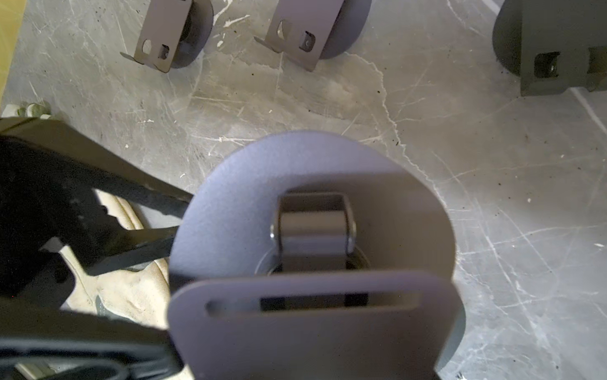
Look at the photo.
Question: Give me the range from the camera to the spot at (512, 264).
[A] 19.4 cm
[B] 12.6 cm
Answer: [A]

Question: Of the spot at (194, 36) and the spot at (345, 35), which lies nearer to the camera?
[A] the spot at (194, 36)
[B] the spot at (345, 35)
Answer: [B]

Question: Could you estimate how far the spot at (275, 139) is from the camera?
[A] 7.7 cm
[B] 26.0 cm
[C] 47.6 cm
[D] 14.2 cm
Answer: [A]

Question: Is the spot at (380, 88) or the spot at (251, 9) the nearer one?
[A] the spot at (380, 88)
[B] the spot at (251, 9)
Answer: [A]

